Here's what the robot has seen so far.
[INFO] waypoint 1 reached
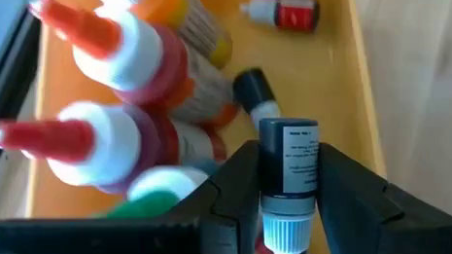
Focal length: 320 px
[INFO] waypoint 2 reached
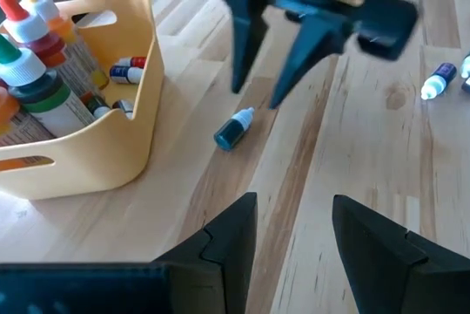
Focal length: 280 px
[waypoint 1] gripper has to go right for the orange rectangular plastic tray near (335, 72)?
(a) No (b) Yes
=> (b)
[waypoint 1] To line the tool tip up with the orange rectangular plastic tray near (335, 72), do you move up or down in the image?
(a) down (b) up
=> (b)
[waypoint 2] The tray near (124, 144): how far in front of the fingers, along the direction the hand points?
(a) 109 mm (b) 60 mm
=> (a)
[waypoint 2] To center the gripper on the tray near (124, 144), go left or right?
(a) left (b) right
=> (a)
